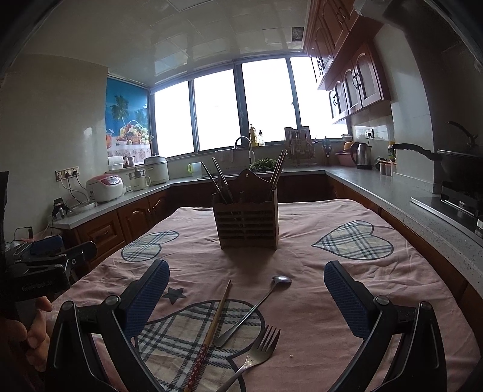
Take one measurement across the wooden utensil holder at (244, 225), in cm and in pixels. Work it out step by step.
Actual span ≈ 14.5 cm
Edge pixels: (216, 223), (278, 219)
Span in the image = √((278 − 216)² + (223 − 219)²) = 62 px
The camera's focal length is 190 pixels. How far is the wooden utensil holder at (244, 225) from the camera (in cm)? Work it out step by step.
Depth = focal length × actual span / span in the image = 190 × 14.5 / 62 = 44.4 cm
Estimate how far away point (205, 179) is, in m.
1.61
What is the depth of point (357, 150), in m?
1.34
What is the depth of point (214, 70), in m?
1.93
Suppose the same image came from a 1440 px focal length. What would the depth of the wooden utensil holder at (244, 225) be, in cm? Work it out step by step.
Depth = focal length × actual span / span in the image = 1440 × 14.5 / 62 = 336.8 cm
